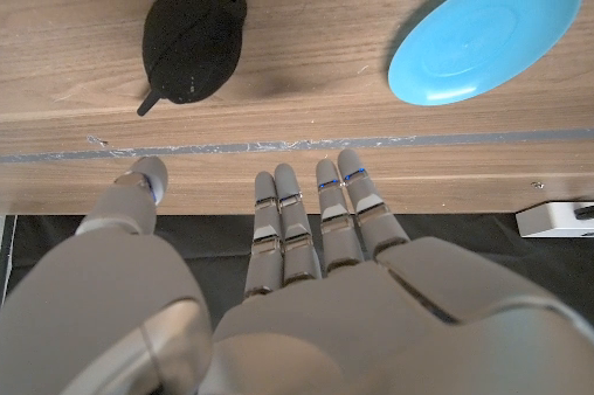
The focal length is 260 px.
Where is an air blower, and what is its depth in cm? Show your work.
Position in the image: (193, 47)
Endpoints: (143, 55), (237, 61)
Apparent span = √((237 - 143)² + (61 - 55)²) = 94 px
Real span ≈ 5.3 cm
Distance from the camera = focal length × real span / apparent span = 260 × 5.3 / 94 = 14.7 cm
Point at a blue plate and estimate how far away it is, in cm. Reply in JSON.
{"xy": [476, 43], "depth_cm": 17.4}
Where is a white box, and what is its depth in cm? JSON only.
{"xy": [548, 220], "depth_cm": 42.9}
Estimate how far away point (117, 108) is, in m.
0.252
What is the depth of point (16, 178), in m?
0.418
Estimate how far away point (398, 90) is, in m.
0.204
